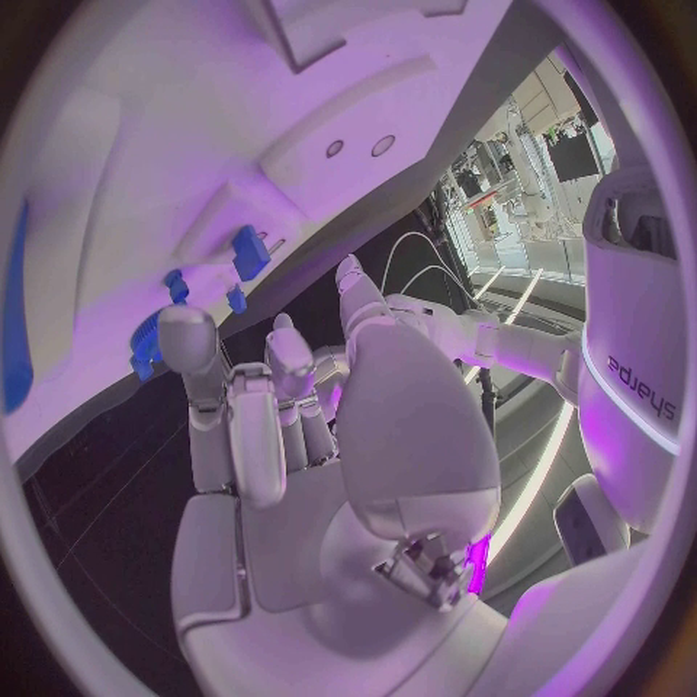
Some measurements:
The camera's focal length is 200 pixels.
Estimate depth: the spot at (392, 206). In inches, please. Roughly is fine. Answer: Roughly 14in.
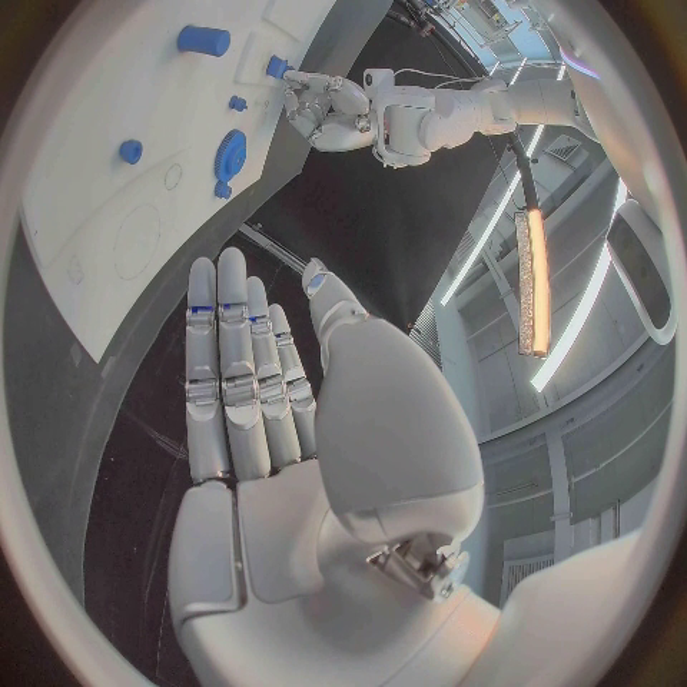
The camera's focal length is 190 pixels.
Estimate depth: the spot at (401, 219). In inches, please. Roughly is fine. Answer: Roughly 43in.
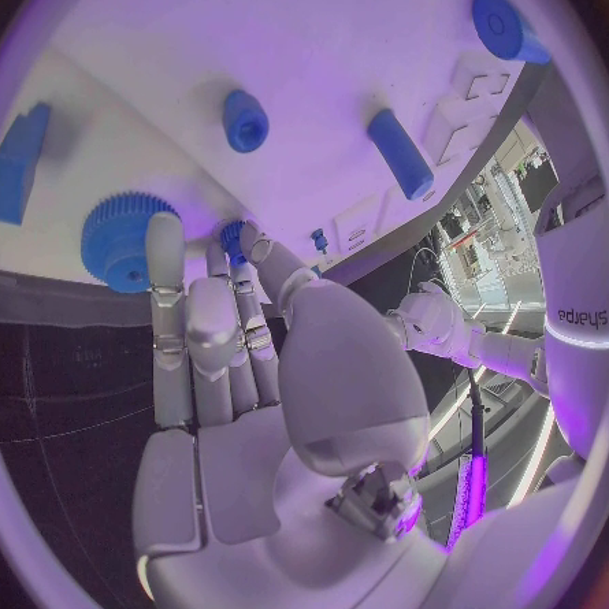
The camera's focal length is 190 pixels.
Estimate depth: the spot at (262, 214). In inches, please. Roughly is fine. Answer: Roughly 4in.
